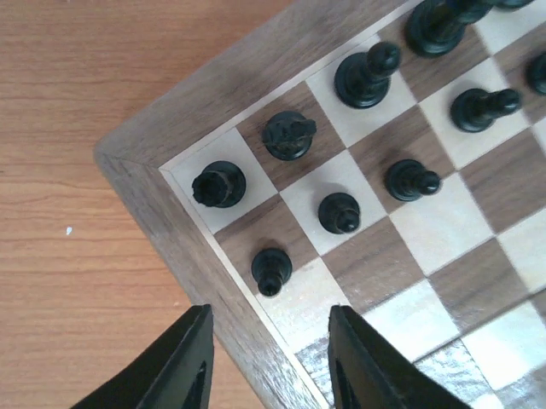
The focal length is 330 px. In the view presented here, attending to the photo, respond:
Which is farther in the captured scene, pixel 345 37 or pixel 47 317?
pixel 47 317

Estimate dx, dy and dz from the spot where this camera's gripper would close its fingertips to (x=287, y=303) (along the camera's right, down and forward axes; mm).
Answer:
(6, 4, 38)

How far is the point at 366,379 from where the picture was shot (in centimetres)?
6.5

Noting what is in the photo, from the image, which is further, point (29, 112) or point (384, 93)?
point (29, 112)

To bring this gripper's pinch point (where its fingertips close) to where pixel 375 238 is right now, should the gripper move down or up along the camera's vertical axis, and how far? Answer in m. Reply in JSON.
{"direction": "up", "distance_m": 0.022}

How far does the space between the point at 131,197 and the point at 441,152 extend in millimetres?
119

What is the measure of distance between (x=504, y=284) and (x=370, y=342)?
9.3 centimetres

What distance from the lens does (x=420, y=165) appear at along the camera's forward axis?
119mm

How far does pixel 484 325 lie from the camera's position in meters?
0.13

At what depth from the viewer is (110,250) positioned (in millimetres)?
159

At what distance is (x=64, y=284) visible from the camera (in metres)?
0.16

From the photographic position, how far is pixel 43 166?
0.506ft

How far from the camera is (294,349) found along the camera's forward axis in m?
0.14

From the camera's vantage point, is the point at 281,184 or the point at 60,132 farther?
the point at 60,132

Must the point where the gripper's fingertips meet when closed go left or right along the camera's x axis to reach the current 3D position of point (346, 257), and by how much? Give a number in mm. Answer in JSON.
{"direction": "right", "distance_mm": 29}

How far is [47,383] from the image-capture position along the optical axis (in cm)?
16.8

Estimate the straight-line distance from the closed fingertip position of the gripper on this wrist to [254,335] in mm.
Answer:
44

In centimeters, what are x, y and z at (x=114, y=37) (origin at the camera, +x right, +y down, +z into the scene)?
(-6.8, -7.4, 14.6)

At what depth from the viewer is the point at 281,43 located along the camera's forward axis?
0.12m

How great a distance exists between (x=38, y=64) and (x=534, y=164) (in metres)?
0.21

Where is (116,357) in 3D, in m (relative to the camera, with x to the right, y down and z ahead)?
(-0.077, 0.076, 0.165)

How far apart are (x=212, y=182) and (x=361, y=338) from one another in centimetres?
5.9

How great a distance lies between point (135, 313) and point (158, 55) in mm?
121

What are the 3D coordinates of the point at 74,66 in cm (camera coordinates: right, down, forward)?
(-8.7, -6.3, 14.8)

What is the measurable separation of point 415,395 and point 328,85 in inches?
4.03
